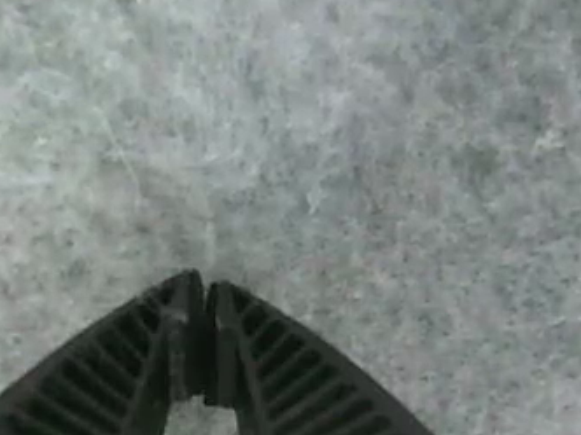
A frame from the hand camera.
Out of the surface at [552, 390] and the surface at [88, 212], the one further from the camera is the surface at [552, 390].
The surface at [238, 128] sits 4.6 inches from the camera.
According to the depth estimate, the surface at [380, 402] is 3.9 inches from the camera.
